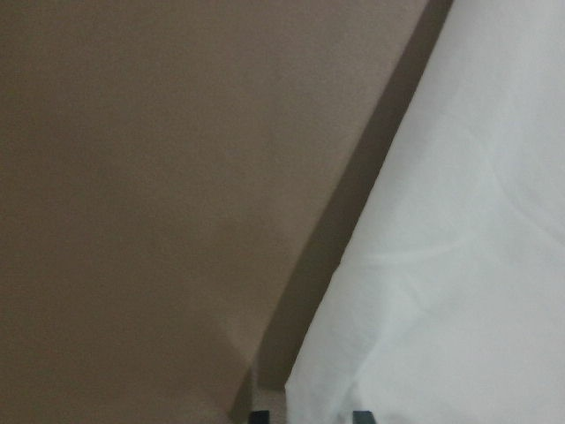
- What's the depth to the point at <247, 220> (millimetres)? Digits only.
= 159
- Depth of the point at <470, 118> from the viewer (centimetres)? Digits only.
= 18.7
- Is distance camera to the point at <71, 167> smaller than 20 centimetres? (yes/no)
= yes
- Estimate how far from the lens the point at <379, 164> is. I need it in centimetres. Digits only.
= 17.7
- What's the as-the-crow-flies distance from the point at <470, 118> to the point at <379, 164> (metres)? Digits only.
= 0.051
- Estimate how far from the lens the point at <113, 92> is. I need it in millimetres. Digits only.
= 141
